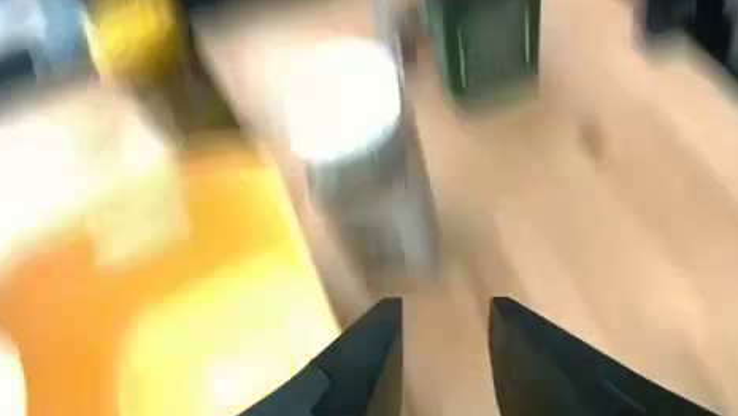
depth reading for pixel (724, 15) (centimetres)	32
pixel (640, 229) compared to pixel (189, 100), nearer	pixel (640, 229)
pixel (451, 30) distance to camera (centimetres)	29
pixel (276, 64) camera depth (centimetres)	40
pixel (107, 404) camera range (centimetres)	25
